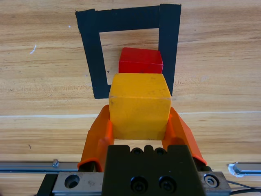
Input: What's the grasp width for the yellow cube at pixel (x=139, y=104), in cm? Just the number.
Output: 4.2
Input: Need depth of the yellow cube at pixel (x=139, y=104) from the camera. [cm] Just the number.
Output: 11.1
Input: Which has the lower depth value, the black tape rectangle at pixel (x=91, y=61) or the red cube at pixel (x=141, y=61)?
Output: red cube
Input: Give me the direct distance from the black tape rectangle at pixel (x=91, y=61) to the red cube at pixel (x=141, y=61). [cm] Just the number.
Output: 7.0
